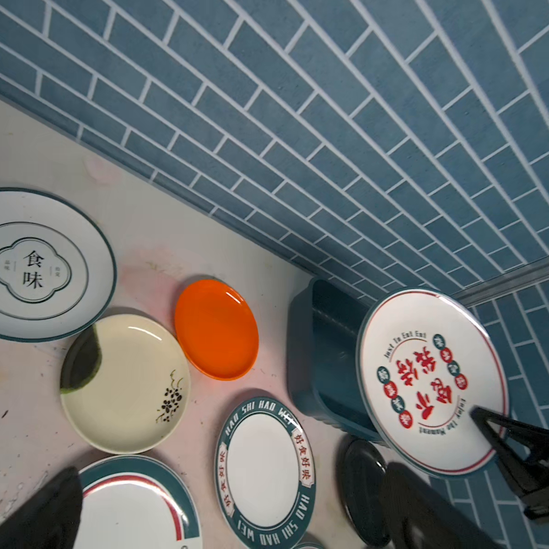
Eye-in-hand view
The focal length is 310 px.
Which way is the orange plate located at [217, 328] from the gripper, left or right? Use a full sentence. In this image, the orange plate located at [217, 328] sits on the gripper's left.
distance gripper fingertips→the lettered plate located at [430, 372]? (in millimeters) No need to be exact. Use a full sentence. Distance from the claw tips to the lettered plate located at [430, 372] is estimated at 347 millimeters.
sideways move needed to align with the cream plate located at [125, 403]? (in millimeters) No need to be exact. Use a full sentence. The lateral move that lines the hand up with the cream plate located at [125, 403] is 123 millimeters to the left.
